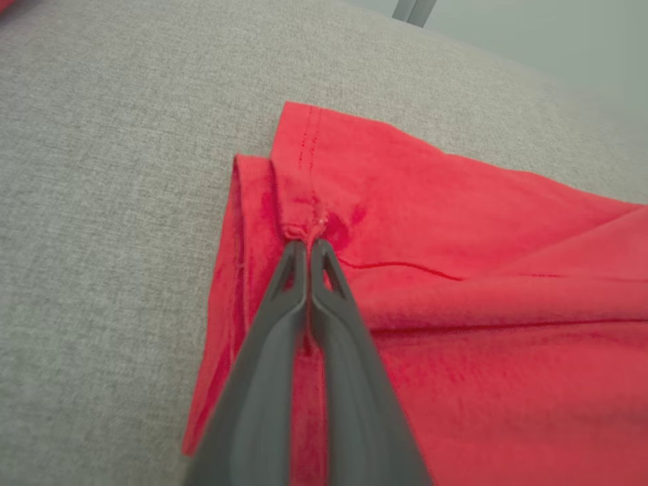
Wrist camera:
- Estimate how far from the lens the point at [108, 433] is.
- The camera is 8.6 cm from the point at [108, 433].
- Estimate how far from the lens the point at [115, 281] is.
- The camera is 10.3 cm from the point at [115, 281].
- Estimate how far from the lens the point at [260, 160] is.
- The camera is 13.7 cm from the point at [260, 160].
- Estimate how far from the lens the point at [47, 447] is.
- The camera is 8.0 cm from the point at [47, 447].
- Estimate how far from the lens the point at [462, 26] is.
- The camera is 64.0 cm from the point at [462, 26].
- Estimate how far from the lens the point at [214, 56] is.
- The camera is 18.0 cm from the point at [214, 56].
